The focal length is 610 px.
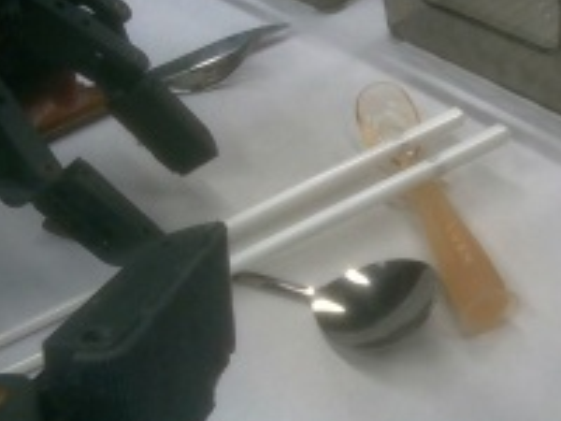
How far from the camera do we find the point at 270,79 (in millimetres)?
331

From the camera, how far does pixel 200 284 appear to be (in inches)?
3.47

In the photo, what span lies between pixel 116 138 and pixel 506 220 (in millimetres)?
199

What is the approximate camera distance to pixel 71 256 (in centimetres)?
27.6

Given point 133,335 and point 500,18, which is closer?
point 133,335

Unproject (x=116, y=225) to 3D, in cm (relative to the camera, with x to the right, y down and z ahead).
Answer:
(-5.3, 0.5, 21.4)

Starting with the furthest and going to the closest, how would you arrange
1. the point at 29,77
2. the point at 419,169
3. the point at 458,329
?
the point at 29,77
the point at 419,169
the point at 458,329

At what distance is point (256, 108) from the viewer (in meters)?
0.316

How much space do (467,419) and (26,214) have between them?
0.220 metres

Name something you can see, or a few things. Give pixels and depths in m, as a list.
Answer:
- white chopsticks (349,172): 0.256 m

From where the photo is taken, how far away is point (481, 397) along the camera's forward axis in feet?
0.600

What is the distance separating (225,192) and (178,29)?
15.7cm

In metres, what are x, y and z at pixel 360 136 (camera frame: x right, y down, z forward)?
(0.038, -0.034, 0.281)

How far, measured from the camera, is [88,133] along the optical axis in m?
0.336

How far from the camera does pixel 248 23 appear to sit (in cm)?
37.7

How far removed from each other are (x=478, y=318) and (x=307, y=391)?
0.061 meters

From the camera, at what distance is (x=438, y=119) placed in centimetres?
25.6

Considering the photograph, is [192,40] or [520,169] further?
[192,40]
